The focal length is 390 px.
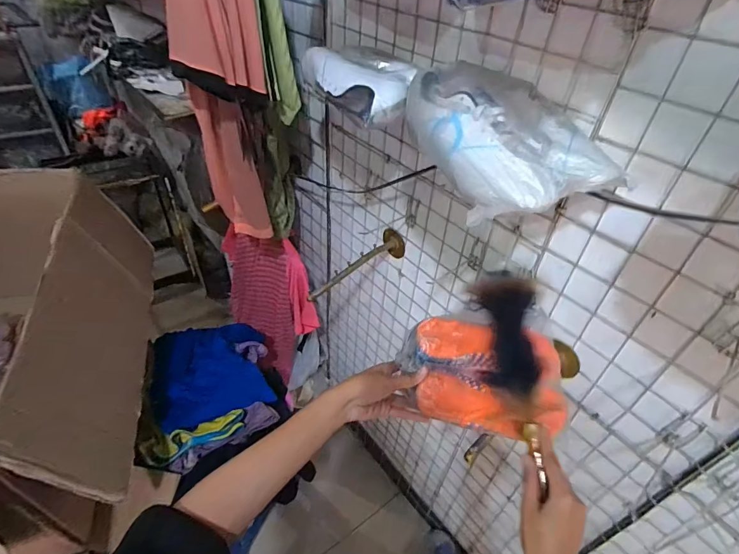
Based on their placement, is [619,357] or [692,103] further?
[619,357]

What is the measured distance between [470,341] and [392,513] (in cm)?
114.6

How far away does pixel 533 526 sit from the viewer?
0.42m

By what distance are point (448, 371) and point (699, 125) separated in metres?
0.40

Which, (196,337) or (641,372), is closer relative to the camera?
(641,372)

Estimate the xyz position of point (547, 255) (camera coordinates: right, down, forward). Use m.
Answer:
(0.284, -0.033, 0.622)

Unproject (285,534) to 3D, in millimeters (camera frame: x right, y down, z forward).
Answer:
(-285, 873, 1317)

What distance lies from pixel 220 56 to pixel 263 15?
114 mm

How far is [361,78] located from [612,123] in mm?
354

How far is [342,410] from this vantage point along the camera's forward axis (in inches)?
18.90

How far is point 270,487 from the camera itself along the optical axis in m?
0.42

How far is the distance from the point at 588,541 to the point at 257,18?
1162 millimetres

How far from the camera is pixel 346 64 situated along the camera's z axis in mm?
625

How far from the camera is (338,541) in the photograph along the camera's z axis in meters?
1.33

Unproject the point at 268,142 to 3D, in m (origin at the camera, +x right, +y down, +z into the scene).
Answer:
(-0.230, -0.306, 0.914)

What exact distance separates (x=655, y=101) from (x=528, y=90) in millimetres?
139

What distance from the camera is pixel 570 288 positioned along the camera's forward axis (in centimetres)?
61.1

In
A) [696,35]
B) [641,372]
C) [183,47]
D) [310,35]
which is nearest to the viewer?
[696,35]

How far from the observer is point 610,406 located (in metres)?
0.63

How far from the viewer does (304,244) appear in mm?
1325

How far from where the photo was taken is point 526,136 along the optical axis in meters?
0.45

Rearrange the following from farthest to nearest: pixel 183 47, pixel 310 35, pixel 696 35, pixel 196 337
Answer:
pixel 196 337
pixel 310 35
pixel 183 47
pixel 696 35

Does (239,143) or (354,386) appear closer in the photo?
(354,386)
